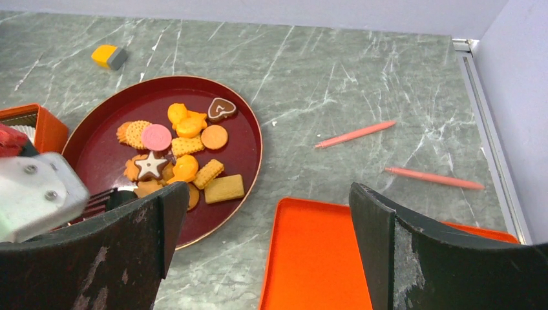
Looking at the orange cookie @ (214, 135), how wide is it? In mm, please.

41 mm

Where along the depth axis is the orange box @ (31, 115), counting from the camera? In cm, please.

42.7 cm

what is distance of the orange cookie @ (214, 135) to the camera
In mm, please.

443 mm

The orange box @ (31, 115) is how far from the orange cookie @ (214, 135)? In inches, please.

11.1 in

